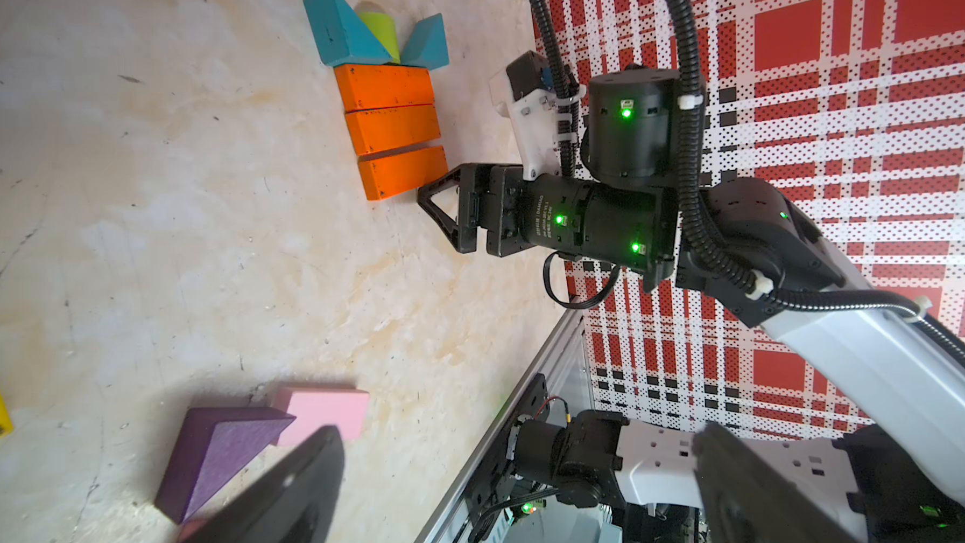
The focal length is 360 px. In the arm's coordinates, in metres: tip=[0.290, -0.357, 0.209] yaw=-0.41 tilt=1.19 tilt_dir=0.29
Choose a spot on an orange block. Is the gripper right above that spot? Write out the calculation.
Orange block: pixel (374, 86)
Where the gripper would land: (185, 380)
Error right in the picture ≈ 0.081 m
Error up in the picture ≈ 0.186 m
Picture right, in the arm's axes = (cos(yaw), sin(yaw)) = (cos(-0.41), sin(-0.41)) = (0.917, -0.399)
Picture up, in the arm's axes = (-sin(yaw), cos(yaw)) = (0.399, 0.917)
Move = error right × picture right + error up × picture up = 0.081 × (0.917, -0.399) + 0.186 × (0.399, 0.917) = (0.148, 0.138) m
Goal = tip + move = (0.290, -0.357) + (0.148, 0.138) = (0.438, -0.219) m
Length of the move = √(0.148² + 0.138²) = 0.202 m
Lined up (within 0.02 m)? 0.202 ≥ 0.02, so no
